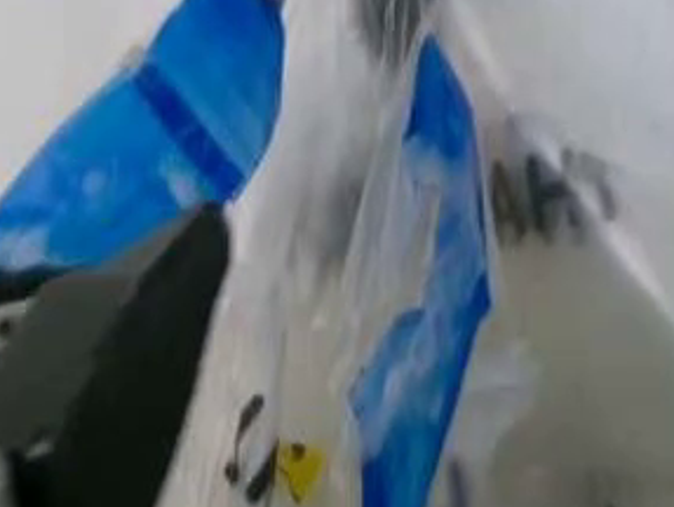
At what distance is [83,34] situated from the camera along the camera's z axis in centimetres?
60.3

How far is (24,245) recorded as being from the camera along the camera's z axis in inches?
8.88

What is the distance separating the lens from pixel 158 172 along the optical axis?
0.241 m

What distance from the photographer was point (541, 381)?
0.391 meters

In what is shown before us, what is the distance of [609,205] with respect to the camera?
345 mm

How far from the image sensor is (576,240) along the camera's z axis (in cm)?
35.5

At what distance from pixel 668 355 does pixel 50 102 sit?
1.648ft

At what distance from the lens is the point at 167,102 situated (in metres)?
0.247

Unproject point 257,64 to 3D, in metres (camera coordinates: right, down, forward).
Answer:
(-0.026, -0.048, 0.264)

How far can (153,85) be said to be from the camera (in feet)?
0.813

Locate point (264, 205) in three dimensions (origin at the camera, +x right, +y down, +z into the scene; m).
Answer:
(-0.044, -0.023, 0.490)

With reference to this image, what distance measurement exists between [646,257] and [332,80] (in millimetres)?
201

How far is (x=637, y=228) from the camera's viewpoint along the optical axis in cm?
34.2

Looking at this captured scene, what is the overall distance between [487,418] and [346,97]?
161 mm

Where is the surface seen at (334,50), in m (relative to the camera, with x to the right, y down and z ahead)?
(0.000, -0.090, 0.451)
